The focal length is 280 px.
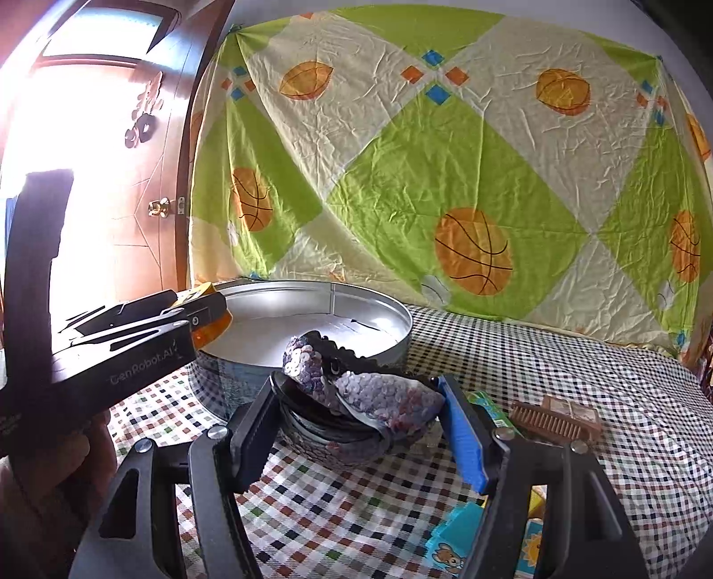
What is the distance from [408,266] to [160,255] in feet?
2.61

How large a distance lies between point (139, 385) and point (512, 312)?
1.809 feet

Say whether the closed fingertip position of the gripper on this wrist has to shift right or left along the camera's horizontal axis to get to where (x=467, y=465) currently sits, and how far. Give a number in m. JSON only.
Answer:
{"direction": "right", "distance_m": 0.031}

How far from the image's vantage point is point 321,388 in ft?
0.32

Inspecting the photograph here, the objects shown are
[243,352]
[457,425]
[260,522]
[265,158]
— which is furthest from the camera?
[265,158]

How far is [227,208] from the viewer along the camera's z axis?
0.63m

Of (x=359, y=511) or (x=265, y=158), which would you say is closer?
(x=359, y=511)

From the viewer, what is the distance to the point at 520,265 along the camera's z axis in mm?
437

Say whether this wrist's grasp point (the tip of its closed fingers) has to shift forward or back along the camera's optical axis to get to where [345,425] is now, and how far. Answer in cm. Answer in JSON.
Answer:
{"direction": "back", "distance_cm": 4.1}

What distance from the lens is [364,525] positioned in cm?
12.5

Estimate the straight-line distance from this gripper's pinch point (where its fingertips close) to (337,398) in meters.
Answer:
0.04

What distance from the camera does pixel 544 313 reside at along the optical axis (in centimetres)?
44.6

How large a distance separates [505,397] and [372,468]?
0.580 ft

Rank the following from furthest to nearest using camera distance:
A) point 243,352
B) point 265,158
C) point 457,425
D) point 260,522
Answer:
point 265,158 → point 243,352 → point 260,522 → point 457,425

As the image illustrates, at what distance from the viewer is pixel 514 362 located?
342mm

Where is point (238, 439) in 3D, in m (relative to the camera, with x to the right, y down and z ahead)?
(-0.035, 0.038, 0.067)

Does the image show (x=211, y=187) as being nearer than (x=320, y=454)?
No

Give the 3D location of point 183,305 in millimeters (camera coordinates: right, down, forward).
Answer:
(-104, -1, 138)

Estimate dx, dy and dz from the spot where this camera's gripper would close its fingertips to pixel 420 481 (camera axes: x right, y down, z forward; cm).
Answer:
(4.2, 8.7, 3.2)

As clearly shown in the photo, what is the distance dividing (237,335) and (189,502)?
257mm

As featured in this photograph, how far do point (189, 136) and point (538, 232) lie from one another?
36.84 inches

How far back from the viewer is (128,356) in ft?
0.25

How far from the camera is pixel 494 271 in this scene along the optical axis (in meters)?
0.46

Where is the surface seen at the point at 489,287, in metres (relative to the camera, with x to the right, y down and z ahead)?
(0.244, -0.036, 0.474)

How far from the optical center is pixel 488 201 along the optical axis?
424 mm

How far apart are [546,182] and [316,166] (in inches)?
18.08

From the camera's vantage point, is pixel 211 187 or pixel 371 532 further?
pixel 211 187
